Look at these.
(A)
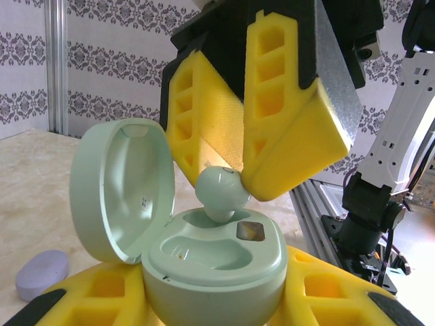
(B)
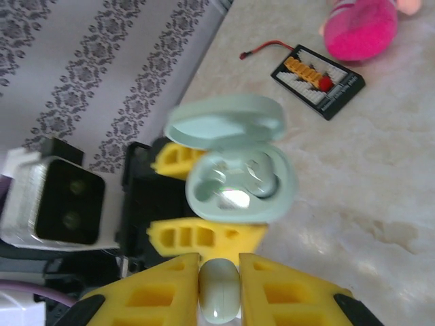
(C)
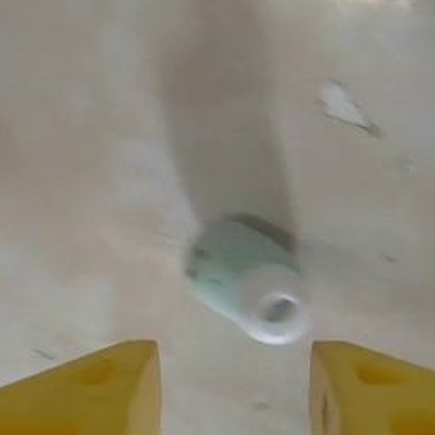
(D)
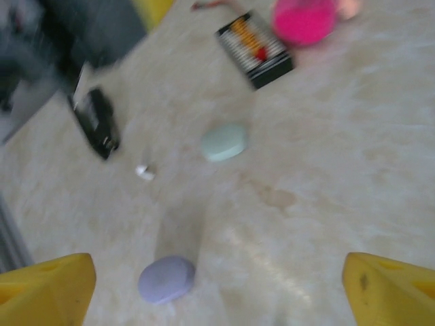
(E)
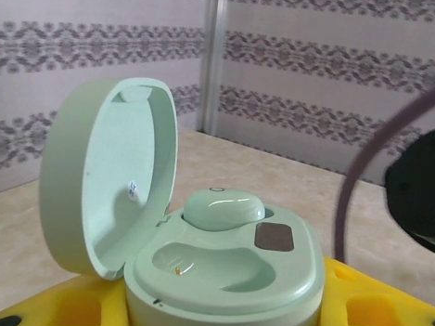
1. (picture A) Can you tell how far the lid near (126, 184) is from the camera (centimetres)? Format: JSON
{"result_cm": 8.1}
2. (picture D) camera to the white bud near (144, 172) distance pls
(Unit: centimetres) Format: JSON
{"result_cm": 37.4}
